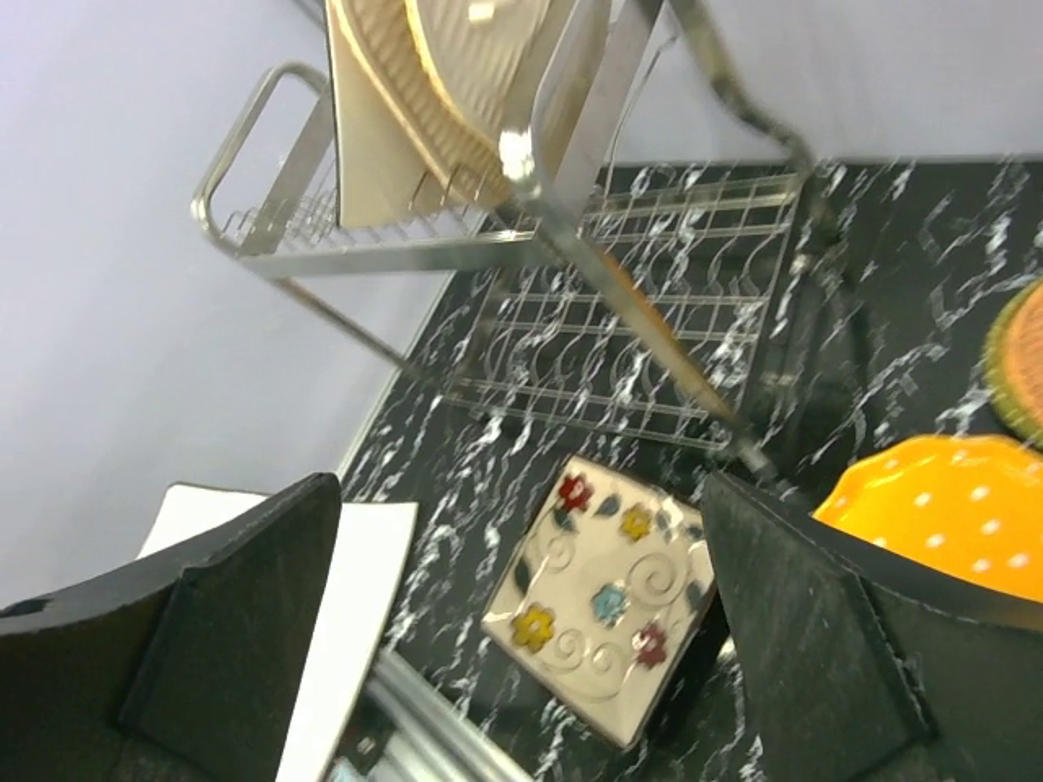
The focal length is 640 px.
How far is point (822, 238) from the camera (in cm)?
65.1
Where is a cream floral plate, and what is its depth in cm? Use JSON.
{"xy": [598, 603], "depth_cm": 60.1}
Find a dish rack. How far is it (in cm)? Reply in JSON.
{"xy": [621, 292], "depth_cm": 36.5}
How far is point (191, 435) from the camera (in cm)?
87.0
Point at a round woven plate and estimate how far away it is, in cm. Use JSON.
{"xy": [1016, 338], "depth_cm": 48.2}
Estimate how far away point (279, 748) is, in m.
0.112
